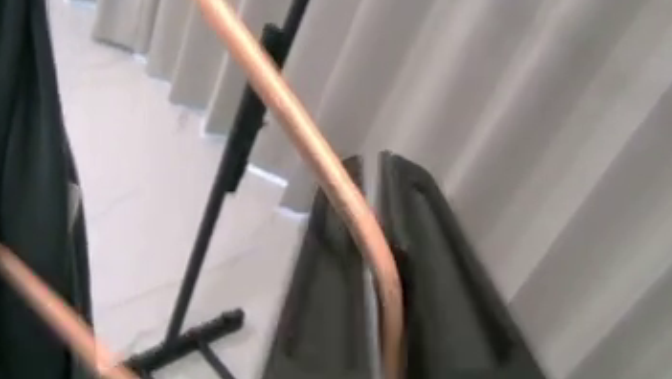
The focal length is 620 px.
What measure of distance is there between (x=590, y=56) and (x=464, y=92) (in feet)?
0.90

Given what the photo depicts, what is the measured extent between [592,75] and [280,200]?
0.88 m

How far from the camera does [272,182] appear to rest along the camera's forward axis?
5.884 ft

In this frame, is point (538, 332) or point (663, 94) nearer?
point (663, 94)

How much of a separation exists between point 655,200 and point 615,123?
0.16 metres

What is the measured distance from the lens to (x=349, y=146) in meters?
1.54

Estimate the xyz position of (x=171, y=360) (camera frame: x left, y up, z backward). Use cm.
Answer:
(32.8, -34.2, -122.3)

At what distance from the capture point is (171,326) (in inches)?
45.82

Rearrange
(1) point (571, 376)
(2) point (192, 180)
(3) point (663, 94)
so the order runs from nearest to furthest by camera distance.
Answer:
1. (3) point (663, 94)
2. (1) point (571, 376)
3. (2) point (192, 180)

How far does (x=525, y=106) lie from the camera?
1.26 meters

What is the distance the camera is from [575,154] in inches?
48.33

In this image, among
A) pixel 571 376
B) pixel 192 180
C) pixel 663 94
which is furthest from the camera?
pixel 192 180

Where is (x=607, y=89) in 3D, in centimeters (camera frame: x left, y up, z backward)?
(-50.4, 18.7, -115.5)

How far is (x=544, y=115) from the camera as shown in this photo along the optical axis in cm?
124.1

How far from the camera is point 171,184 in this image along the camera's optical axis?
1645mm

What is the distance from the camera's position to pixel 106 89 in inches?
73.31

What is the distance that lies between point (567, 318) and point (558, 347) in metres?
0.07

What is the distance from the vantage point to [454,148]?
139.4cm

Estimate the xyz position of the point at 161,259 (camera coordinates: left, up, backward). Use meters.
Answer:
(0.406, -0.163, -1.431)

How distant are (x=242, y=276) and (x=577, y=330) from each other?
2.494ft

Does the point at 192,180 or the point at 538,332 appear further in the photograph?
the point at 192,180

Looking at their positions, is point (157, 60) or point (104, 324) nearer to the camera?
point (104, 324)

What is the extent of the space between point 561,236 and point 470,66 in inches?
15.89
